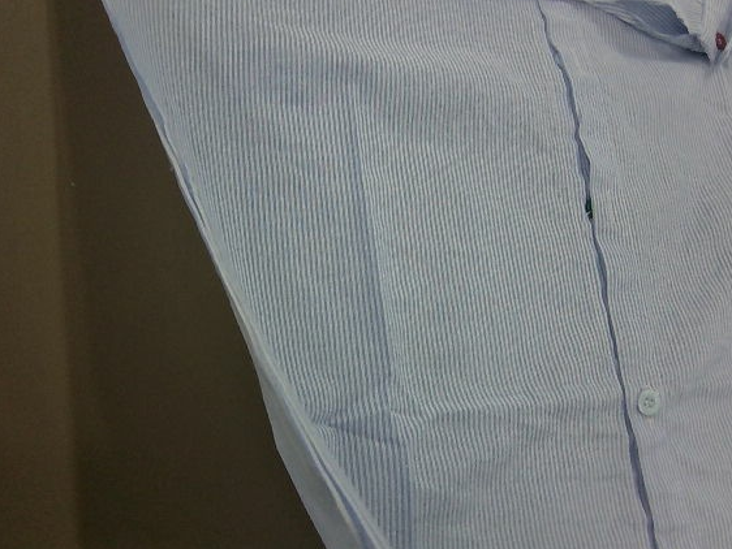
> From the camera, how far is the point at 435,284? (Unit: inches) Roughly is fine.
11 inches.
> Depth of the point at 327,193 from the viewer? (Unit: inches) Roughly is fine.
11 inches.
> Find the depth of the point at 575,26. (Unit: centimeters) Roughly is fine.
37 centimeters.
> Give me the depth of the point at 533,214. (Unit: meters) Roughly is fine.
0.32 meters.
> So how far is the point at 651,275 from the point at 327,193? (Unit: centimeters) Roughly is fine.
19 centimeters.
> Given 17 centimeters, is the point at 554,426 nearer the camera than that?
No.
